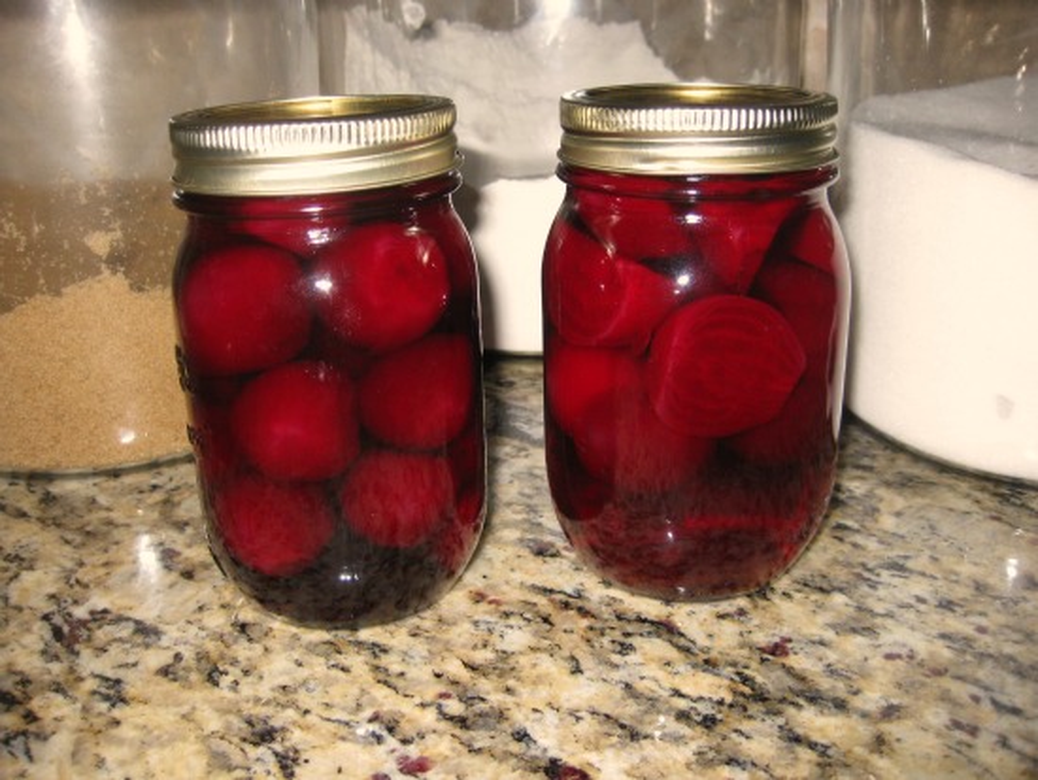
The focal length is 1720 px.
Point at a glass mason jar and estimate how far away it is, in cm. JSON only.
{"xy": [333, 352], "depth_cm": 43.6}
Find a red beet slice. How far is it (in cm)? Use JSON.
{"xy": [723, 365], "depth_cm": 44.0}
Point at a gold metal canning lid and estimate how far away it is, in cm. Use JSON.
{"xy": [314, 144], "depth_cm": 42.2}
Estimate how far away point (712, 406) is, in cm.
44.4
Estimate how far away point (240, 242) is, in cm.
43.7
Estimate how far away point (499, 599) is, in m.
0.49
